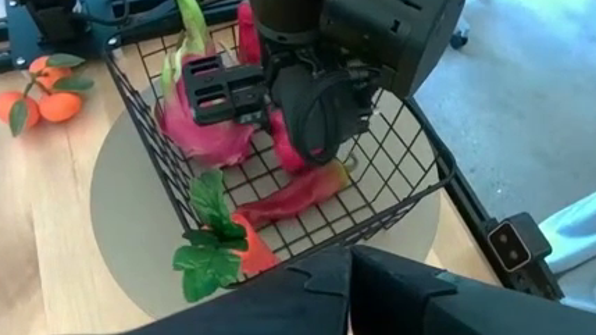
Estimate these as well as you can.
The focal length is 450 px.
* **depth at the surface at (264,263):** 0.39 m
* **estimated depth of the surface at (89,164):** 0.50 m
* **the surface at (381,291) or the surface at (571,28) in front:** the surface at (381,291)
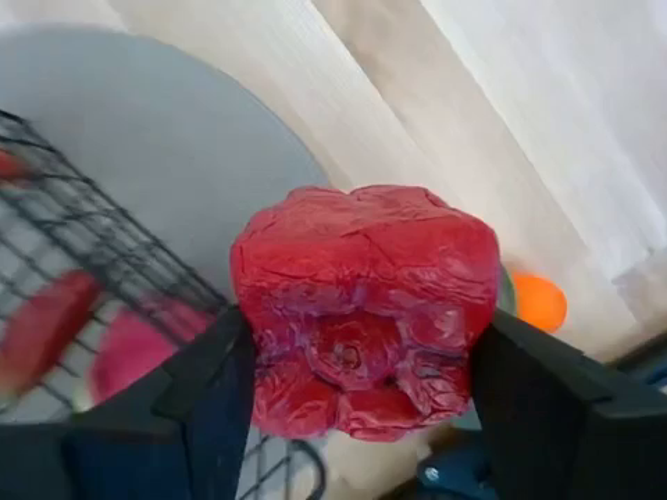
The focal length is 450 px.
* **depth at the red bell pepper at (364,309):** 0.09 m
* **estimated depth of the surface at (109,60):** 0.27 m
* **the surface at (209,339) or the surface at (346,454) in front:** the surface at (209,339)
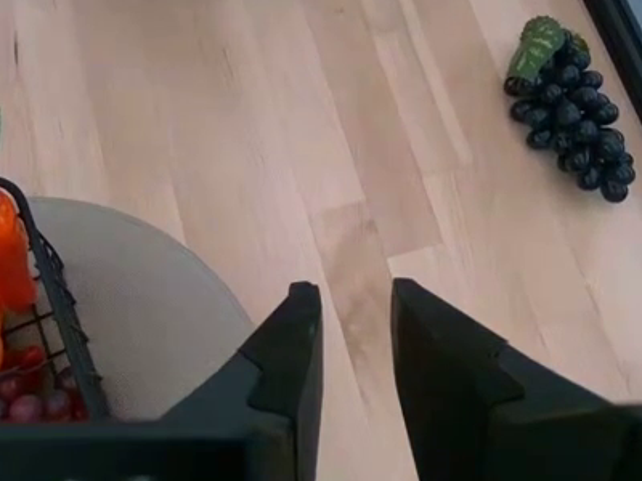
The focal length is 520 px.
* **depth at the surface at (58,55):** 0.41 m
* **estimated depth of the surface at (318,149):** 0.41 m
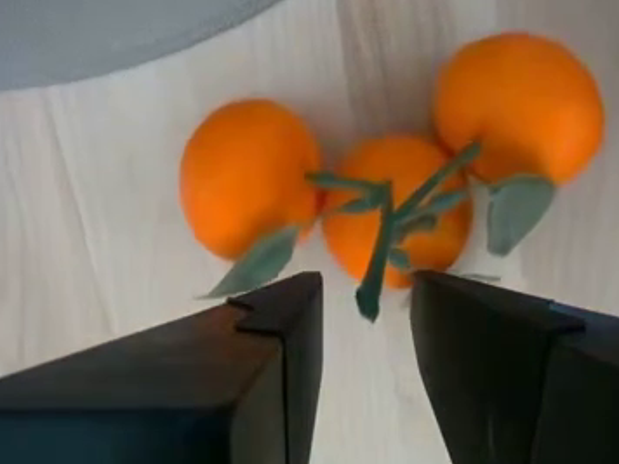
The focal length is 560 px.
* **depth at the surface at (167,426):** 0.04 m
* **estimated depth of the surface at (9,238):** 0.19 m
